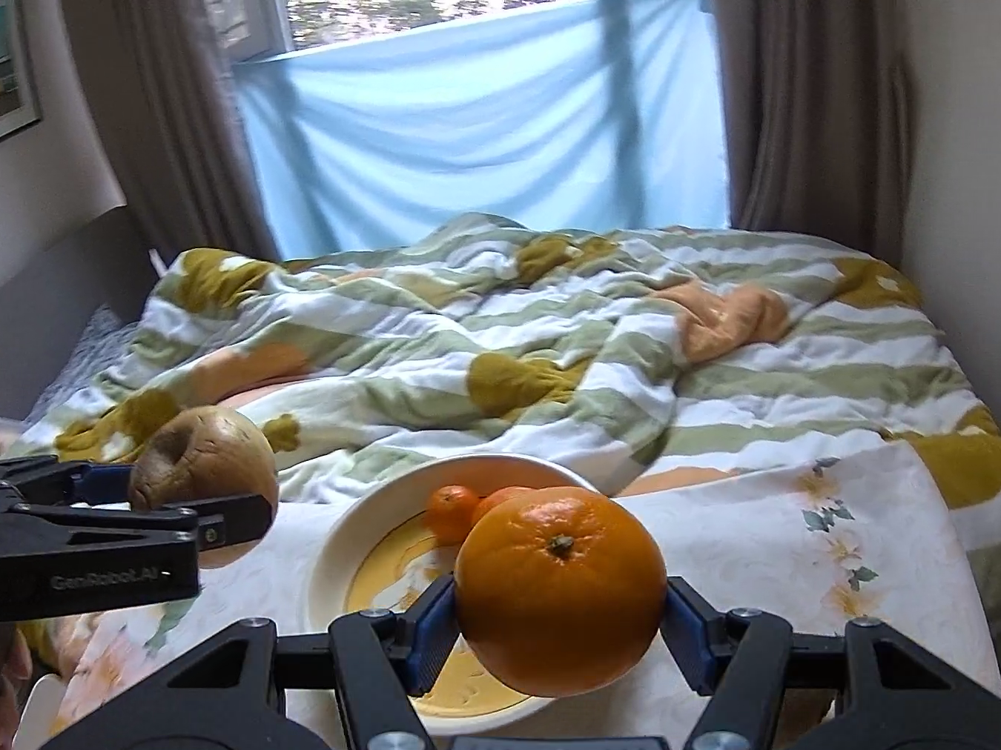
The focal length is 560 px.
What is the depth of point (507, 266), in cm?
105.0
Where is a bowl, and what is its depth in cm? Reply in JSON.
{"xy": [377, 560], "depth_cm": 34.8}
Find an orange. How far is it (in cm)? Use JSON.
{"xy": [558, 576], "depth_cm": 11.4}
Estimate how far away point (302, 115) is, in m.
1.203
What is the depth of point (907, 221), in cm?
100.0
